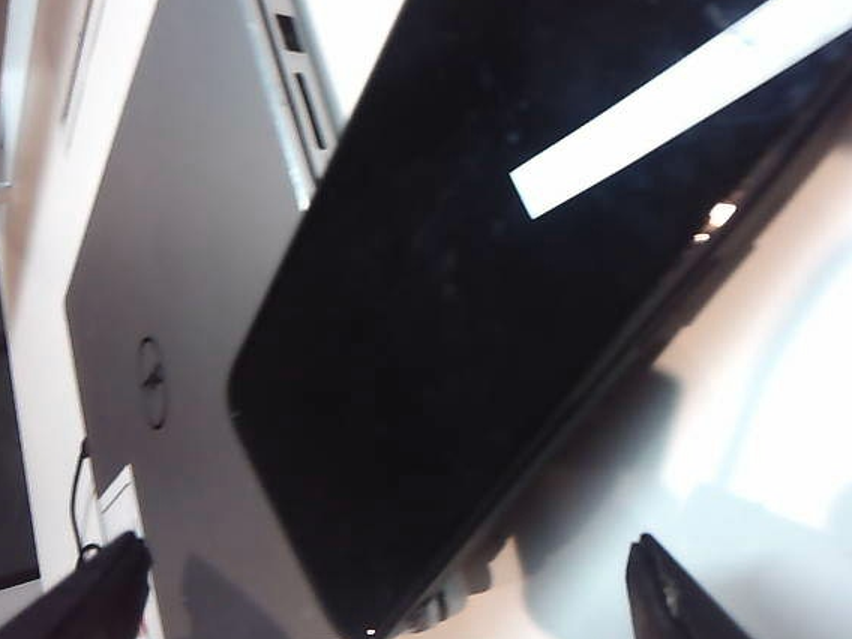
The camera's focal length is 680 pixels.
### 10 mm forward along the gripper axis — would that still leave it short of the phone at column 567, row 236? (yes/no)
yes

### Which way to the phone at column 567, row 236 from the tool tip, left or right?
right

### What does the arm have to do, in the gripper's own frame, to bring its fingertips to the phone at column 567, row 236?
25 mm right, then 36 mm up, then 28 mm forward

